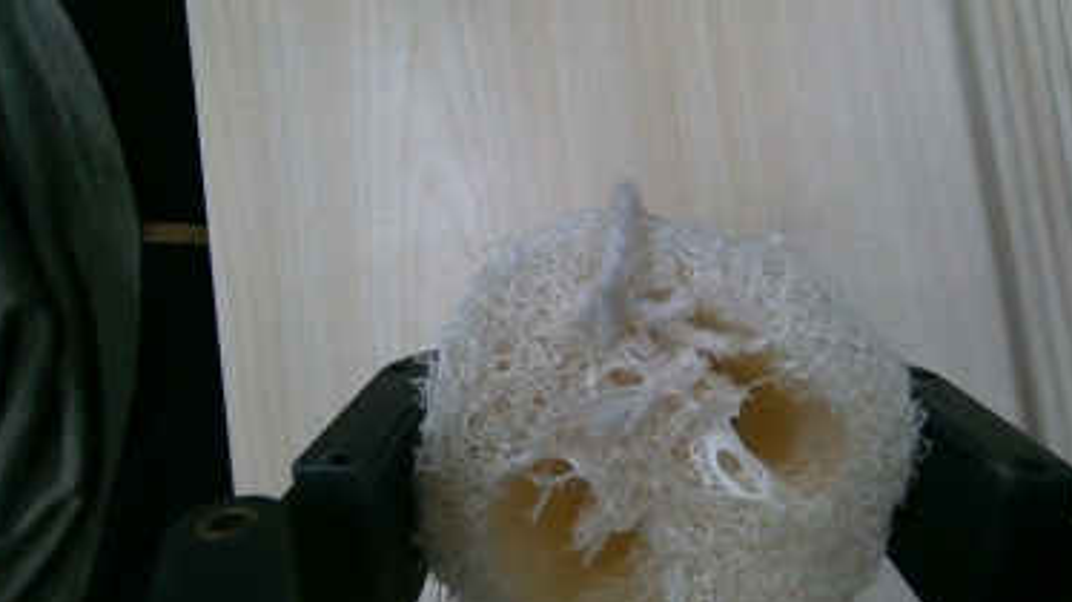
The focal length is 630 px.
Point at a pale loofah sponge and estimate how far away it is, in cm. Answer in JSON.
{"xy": [672, 417], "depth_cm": 6.1}
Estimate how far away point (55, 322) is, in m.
0.248
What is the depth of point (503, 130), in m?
0.168
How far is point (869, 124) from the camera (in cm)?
15.5
